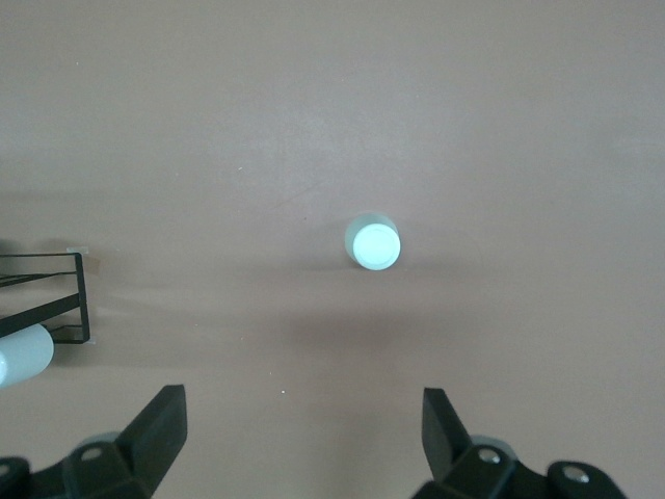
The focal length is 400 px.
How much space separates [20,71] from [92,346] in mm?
390

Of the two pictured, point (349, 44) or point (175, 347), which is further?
point (175, 347)

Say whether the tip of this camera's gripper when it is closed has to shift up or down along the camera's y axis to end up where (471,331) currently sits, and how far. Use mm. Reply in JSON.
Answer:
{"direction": "down", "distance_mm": 54}

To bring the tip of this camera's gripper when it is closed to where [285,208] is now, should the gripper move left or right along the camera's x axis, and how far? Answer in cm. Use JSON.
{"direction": "left", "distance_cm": 5.8}

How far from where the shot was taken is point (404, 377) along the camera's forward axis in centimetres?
58.3

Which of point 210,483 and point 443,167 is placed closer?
point 443,167

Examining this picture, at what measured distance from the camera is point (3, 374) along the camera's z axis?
1.448ft

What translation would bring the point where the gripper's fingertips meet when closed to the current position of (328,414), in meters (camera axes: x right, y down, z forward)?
(0.001, 0.181, 0.428)

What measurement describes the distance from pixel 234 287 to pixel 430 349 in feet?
0.96

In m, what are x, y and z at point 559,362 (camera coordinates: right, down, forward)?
(0.325, 0.161, 0.577)

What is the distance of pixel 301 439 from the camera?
59.7 cm

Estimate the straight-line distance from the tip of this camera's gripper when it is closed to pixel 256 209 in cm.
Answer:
42.0

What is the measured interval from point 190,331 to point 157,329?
0.05m

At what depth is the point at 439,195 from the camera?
54.9 centimetres

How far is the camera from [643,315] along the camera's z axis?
22.31 inches

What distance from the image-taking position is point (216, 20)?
52.4cm

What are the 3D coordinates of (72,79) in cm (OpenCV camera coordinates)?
(-35.4, -23.1, 53.6)

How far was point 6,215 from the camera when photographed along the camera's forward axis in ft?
1.84

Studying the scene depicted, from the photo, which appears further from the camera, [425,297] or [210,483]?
[210,483]

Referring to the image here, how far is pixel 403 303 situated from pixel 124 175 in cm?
42.7

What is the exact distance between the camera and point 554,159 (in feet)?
1.77

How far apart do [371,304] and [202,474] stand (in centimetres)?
36.9

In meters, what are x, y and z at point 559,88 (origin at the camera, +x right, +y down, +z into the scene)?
(0.298, -0.216, 0.530)

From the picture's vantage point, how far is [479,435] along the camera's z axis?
590 millimetres

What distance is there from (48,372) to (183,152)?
385mm
